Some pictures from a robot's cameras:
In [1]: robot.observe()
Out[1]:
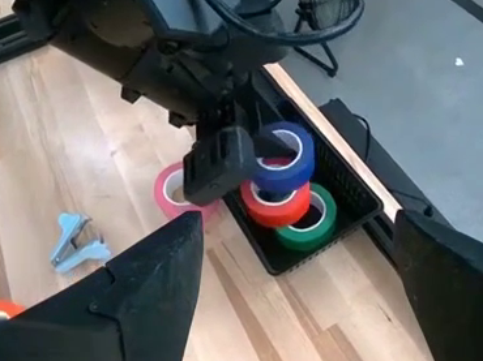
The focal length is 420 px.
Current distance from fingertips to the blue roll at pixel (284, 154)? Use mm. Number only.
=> 258
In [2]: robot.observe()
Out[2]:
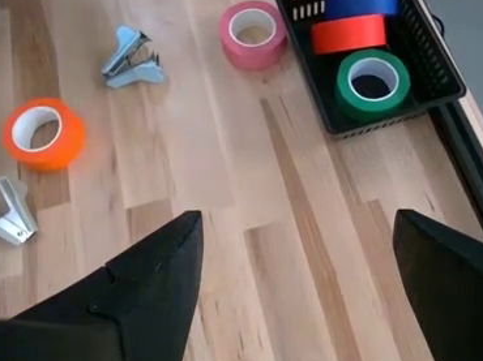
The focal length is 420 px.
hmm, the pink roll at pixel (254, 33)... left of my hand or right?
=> left
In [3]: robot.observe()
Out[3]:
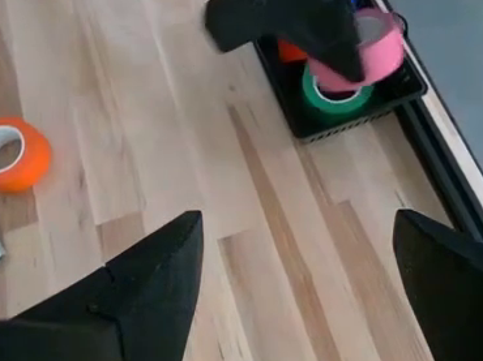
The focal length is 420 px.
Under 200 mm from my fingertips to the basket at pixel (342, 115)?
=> No
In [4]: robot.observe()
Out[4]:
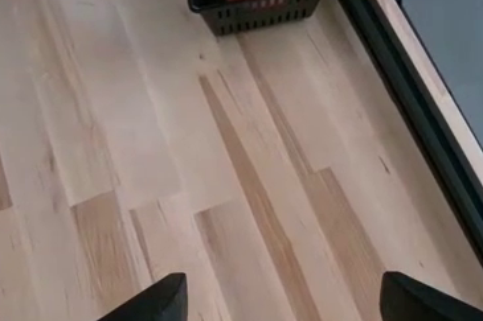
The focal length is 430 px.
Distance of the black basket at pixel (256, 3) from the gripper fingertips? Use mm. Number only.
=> 287
